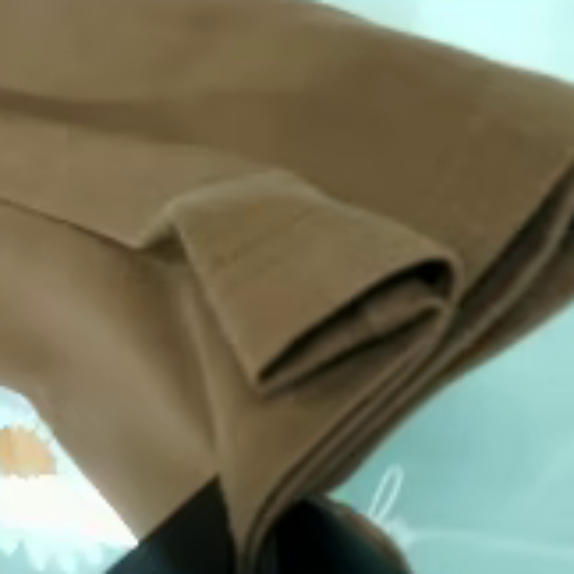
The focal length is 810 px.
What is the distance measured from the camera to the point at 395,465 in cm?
32.5

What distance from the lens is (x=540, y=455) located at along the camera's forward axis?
0.30m

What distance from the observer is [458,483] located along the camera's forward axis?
0.32 meters

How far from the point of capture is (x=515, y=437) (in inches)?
11.95

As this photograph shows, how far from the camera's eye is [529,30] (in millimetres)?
257

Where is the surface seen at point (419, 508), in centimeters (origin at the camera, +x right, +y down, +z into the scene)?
(5.3, 8.9, 32.6)

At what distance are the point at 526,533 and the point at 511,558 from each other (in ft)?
0.04

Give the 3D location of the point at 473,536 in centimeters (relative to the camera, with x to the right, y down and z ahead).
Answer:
(7.3, 9.9, 32.1)

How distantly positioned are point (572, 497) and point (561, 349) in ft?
0.19

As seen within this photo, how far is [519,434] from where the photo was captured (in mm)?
303

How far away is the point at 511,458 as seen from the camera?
0.31 m

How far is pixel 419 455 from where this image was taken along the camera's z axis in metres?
0.32

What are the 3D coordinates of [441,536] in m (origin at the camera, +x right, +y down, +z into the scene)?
(0.062, 0.101, 0.326)

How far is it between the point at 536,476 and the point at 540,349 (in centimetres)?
5.1

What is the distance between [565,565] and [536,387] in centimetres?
7.3

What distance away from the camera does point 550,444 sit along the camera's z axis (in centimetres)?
29.9
